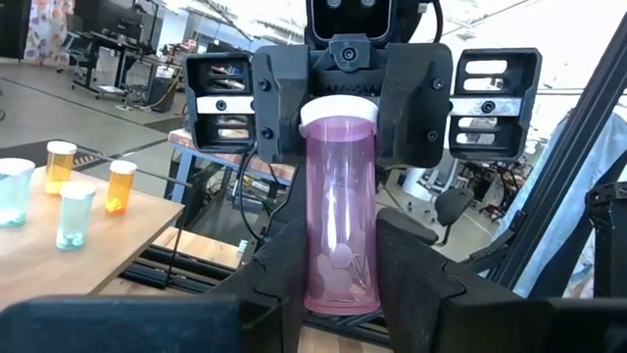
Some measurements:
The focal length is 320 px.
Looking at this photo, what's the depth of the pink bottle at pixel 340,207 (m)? Close to 0.098 metres.
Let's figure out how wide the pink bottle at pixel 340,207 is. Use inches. Somewhere near 0.9 inches.
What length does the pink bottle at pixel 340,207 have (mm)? Approximately 68 millimetres.
